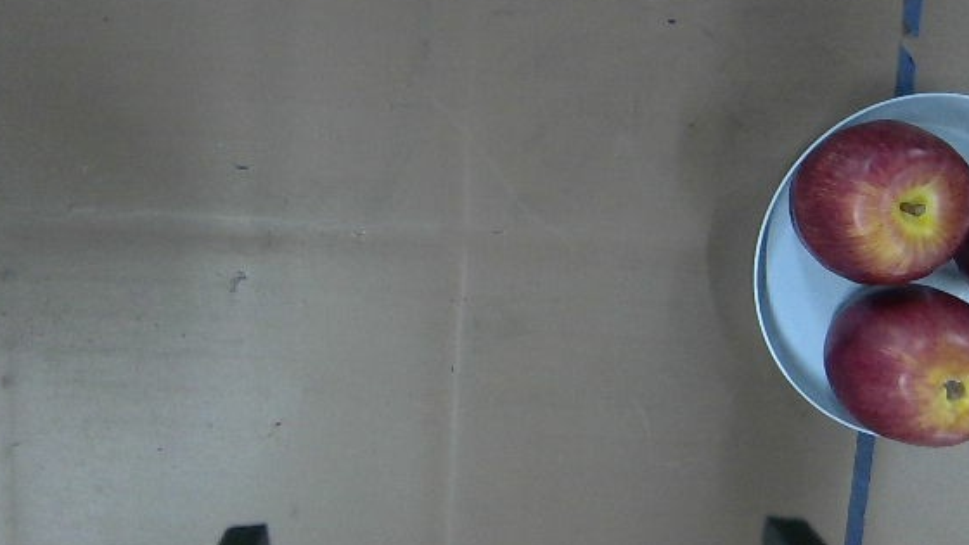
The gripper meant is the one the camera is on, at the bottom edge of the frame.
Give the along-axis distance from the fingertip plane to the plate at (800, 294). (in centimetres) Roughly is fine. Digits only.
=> 27
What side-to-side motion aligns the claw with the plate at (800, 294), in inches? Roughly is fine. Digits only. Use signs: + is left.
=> -7
